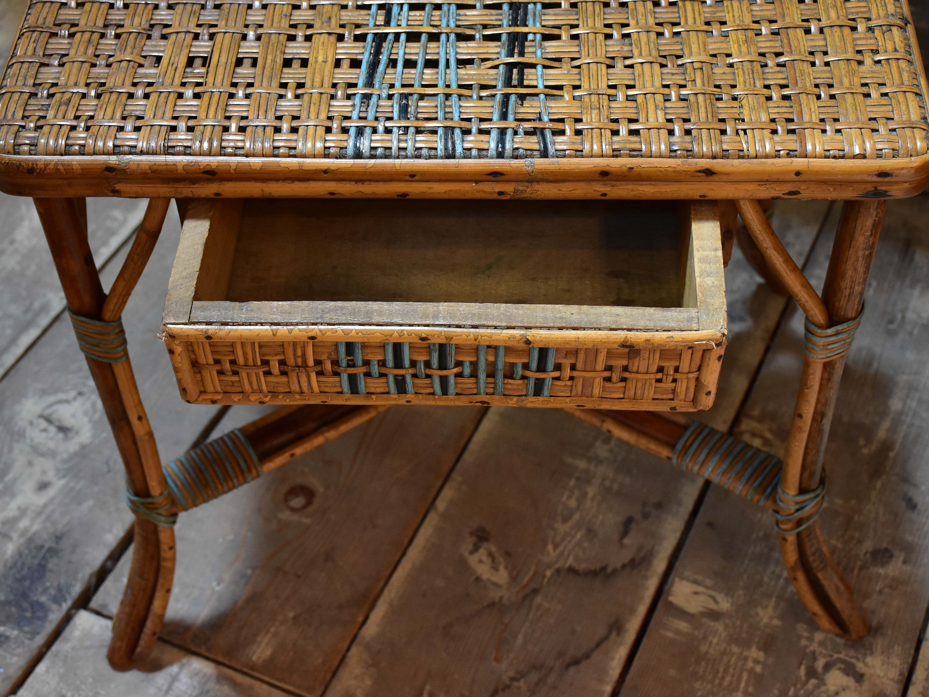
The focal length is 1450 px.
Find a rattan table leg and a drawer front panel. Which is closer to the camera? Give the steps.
Rattan table leg: pixel (120, 414), depth: about 118.5 cm
Drawer front panel: pixel (447, 303), depth: about 101.3 cm
Depths: 101.3 < 118.5
Closer to the camera: drawer front panel
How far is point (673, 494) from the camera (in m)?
1.404
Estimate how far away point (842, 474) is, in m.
1.411
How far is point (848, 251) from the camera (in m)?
1.088
